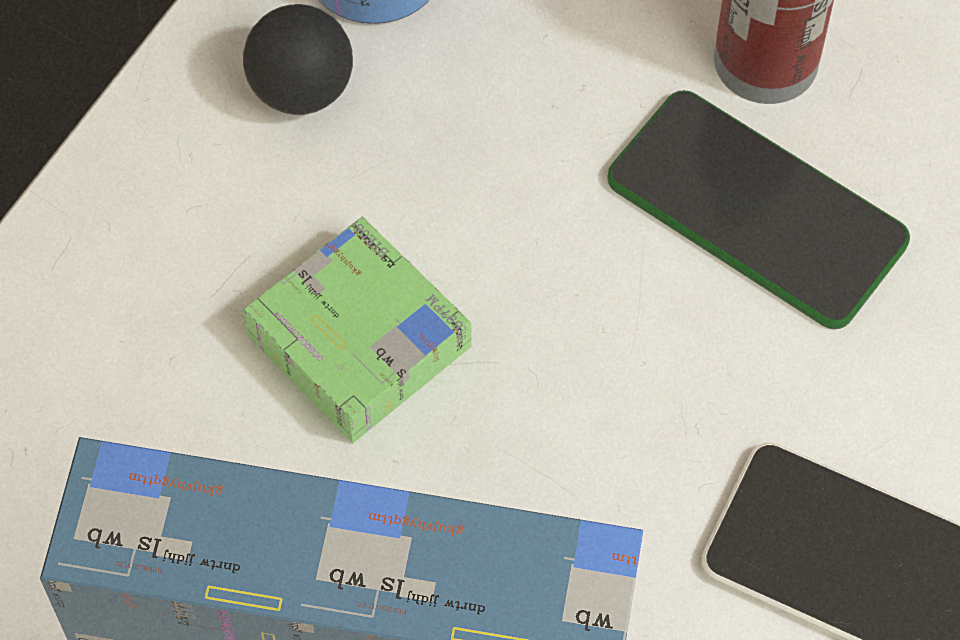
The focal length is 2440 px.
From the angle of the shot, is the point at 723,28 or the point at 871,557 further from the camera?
the point at 723,28

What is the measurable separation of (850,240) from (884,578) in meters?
0.182

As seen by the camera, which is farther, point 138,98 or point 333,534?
point 138,98

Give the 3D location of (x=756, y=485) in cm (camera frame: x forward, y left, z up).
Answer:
(116.9, -13.3, -7.9)

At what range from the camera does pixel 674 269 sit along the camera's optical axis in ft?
4.042

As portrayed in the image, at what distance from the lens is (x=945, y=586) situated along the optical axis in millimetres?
1146

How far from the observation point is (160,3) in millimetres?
2335

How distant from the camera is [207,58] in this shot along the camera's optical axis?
1289 millimetres

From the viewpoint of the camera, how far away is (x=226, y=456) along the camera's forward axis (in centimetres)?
118.5

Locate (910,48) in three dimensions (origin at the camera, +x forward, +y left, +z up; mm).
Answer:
(1292, -228, 144)

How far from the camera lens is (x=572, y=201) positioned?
125.0 cm

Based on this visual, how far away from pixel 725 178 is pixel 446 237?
0.479ft

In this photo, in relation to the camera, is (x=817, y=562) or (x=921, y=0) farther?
(x=921, y=0)

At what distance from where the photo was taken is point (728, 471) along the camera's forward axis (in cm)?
118.1

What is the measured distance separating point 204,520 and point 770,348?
45.1cm

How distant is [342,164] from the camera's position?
49.60 inches

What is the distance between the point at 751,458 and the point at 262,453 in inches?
9.34
